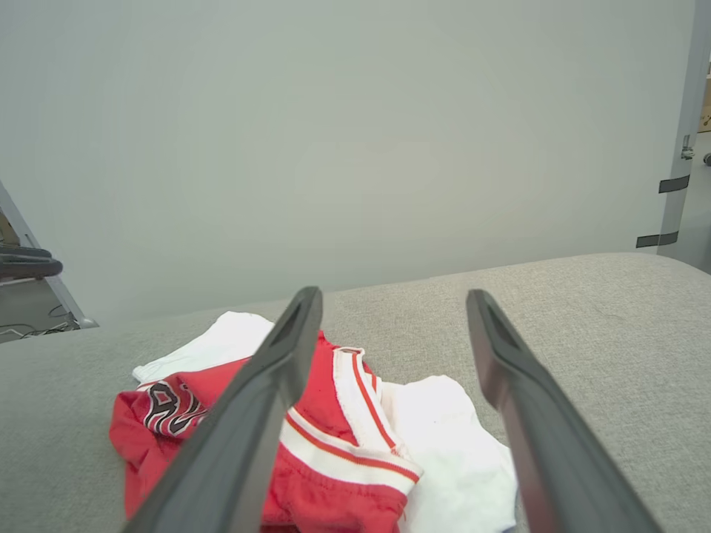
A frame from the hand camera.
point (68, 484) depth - 26.9 cm
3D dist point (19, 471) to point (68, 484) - 6.0 cm
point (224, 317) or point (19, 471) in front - point (19, 471)
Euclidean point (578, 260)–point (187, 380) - 43.9 cm
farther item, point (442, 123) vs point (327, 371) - point (442, 123)
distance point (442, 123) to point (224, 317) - 41.3 cm
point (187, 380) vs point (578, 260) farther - point (578, 260)
